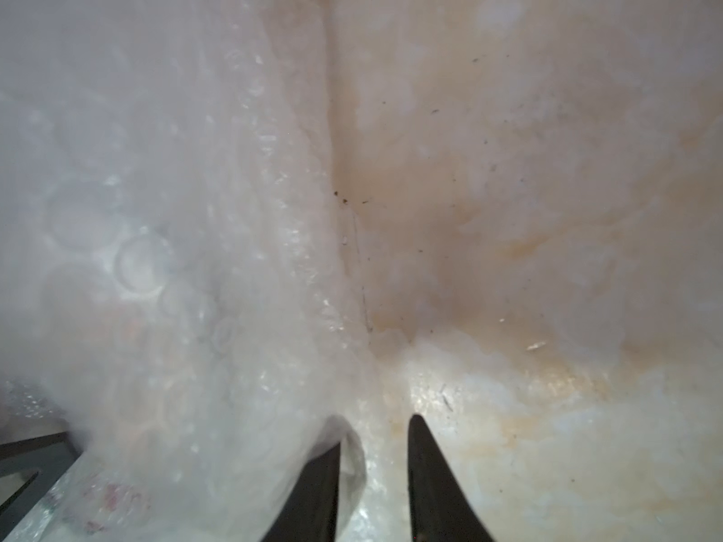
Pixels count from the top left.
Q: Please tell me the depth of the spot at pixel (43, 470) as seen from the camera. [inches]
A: 6.9in
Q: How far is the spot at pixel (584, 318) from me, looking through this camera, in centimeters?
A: 11.9cm
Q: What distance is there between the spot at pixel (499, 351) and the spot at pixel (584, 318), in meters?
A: 0.034m
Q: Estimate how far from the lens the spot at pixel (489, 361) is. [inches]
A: 5.1in
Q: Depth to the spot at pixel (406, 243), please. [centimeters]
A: 13.2cm
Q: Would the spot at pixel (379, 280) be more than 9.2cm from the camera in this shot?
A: Yes
